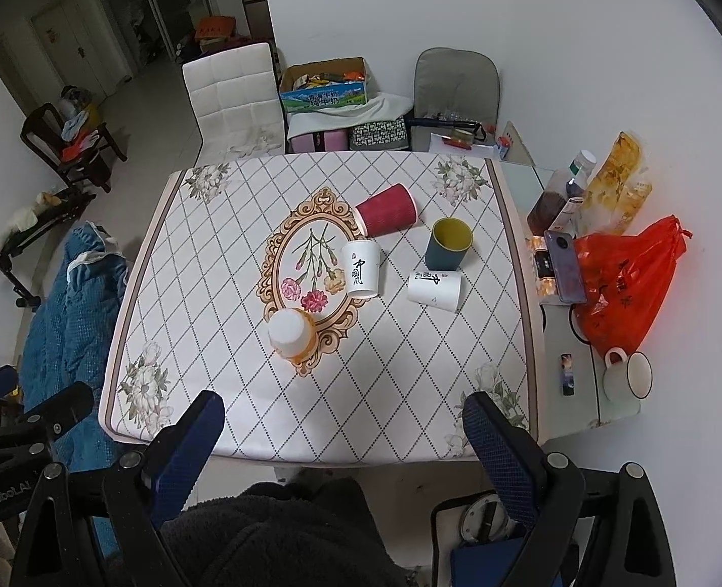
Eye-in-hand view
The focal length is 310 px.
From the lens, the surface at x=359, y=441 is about 0.486 m away.
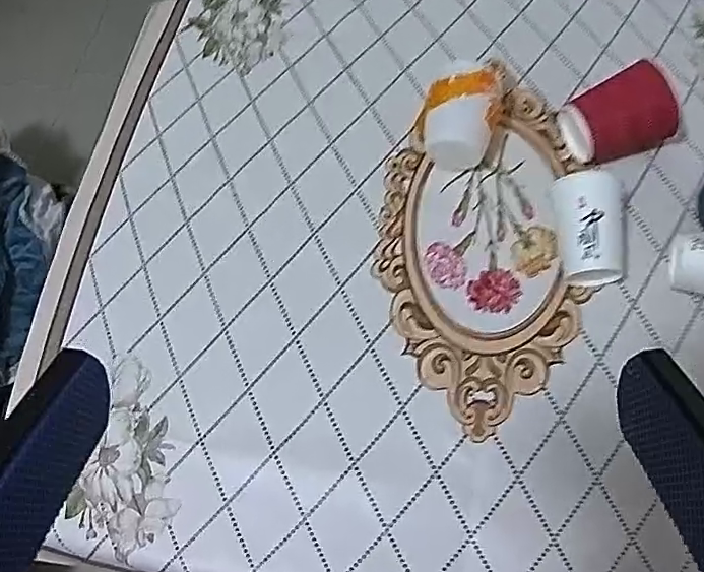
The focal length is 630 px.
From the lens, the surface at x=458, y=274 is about 0.594 m away.
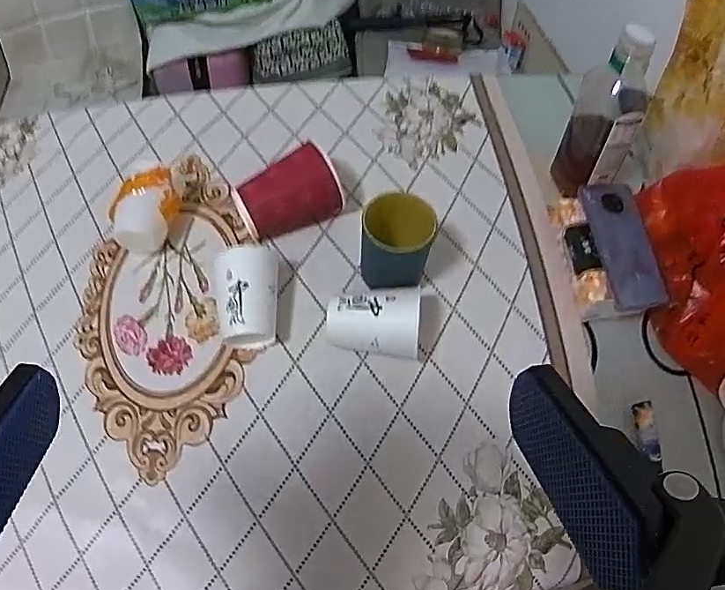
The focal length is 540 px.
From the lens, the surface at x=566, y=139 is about 0.660 m away.
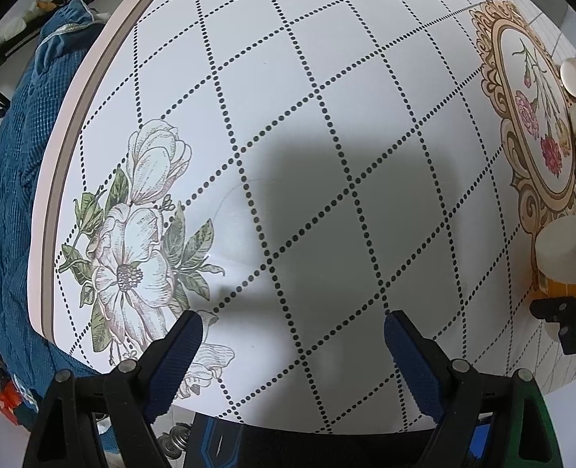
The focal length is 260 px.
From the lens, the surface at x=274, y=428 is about 0.185 m away.
